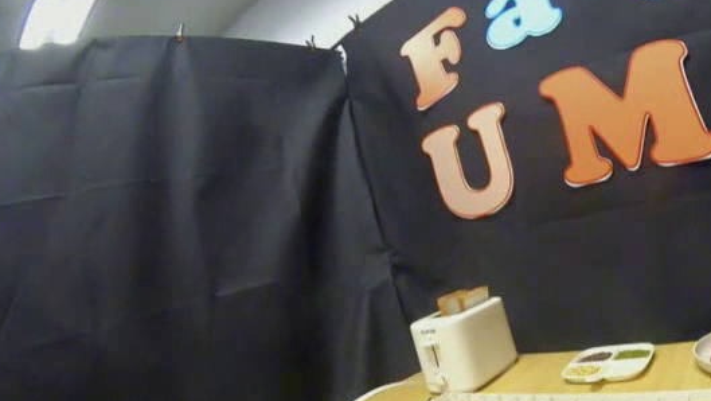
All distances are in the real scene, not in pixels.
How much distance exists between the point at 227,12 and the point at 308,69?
4.419 ft

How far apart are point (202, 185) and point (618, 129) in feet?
3.287

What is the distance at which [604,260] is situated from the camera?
784mm

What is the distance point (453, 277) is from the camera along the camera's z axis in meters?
1.106

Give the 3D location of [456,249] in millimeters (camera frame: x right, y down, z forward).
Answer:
(257, 143, 1098)

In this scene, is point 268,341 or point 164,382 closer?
point 164,382

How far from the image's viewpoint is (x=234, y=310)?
105.7 centimetres

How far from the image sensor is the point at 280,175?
1246 mm

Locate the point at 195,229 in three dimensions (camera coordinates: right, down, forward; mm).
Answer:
(-419, 61, 1091)

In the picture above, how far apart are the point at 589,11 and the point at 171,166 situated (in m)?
1.086

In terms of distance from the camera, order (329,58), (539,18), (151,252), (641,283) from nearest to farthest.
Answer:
(641,283)
(539,18)
(151,252)
(329,58)

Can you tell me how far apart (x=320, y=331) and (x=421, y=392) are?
0.433m

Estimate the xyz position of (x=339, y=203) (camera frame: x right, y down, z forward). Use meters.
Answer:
(-0.047, 0.009, 1.279)

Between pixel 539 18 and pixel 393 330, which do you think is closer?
pixel 539 18

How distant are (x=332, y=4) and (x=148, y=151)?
1.007m

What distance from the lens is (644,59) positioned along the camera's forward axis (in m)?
0.720

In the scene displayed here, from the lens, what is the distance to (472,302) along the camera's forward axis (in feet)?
2.543

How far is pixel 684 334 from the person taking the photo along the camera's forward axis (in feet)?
2.075

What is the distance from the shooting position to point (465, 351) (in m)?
0.683

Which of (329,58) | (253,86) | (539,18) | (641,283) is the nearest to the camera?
(641,283)

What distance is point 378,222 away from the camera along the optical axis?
131.6 cm

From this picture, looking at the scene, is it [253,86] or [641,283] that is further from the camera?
[253,86]

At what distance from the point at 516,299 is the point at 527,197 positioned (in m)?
0.279
